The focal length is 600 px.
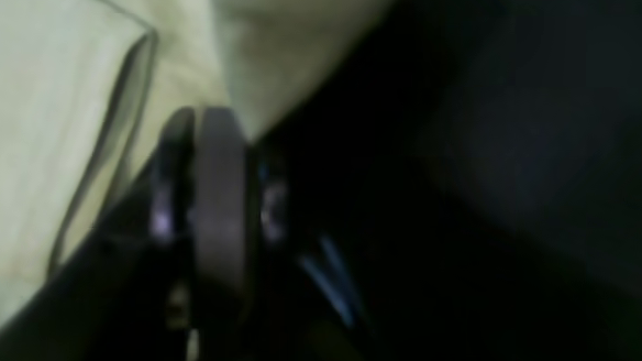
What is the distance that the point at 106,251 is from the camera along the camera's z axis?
81mm

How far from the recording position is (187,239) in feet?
0.29

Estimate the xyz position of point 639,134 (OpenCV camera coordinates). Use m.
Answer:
(0.052, -0.007, 0.108)

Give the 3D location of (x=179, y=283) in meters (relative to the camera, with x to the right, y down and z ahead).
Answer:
(-0.022, 0.016, 0.092)

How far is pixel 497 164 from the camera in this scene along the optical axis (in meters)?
0.11

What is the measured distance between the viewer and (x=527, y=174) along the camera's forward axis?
0.376ft

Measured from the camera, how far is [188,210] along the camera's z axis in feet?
0.30

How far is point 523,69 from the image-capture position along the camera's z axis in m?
0.11

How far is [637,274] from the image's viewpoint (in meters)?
0.11

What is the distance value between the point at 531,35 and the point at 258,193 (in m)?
0.06

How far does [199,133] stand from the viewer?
9.8 centimetres

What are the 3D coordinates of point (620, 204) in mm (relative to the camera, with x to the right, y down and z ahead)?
(50, 4, 111)

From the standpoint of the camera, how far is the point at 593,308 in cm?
11.5

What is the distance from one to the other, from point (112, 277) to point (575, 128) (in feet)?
0.27
